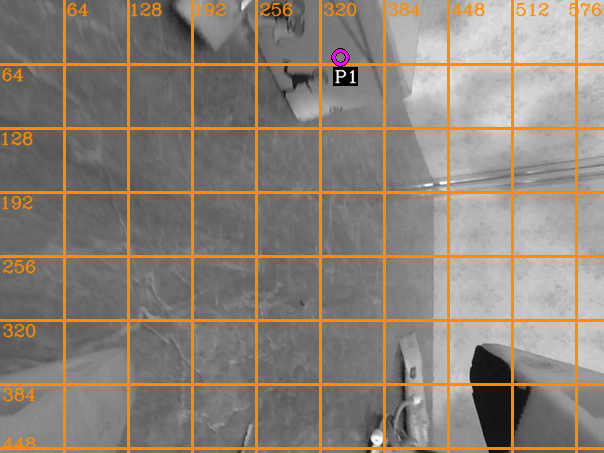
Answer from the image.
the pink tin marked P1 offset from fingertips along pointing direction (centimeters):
19.2
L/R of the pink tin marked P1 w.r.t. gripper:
right
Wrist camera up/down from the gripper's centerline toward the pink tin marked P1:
up
